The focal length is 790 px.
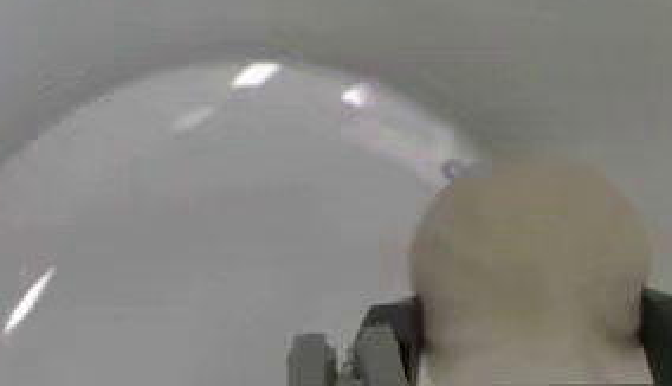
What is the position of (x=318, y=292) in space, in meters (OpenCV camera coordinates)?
(-0.007, 0.052, 0.434)

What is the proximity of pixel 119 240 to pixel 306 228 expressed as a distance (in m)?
0.091

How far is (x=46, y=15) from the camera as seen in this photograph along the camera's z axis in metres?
0.424

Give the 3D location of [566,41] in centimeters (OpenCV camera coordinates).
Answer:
(14.0, -9.2, 45.8)

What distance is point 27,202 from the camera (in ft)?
1.333

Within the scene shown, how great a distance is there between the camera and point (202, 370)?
428 mm

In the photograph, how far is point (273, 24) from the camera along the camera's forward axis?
1.434 feet

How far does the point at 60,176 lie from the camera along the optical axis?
40.8 centimetres

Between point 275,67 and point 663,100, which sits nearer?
point 275,67

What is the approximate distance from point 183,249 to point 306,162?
0.246 ft

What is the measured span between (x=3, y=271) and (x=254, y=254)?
113 mm

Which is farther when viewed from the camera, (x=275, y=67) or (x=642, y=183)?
(x=642, y=183)

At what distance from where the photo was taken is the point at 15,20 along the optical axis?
1.387ft

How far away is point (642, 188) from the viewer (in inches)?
18.26

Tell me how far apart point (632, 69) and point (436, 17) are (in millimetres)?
130

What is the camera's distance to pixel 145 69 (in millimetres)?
429
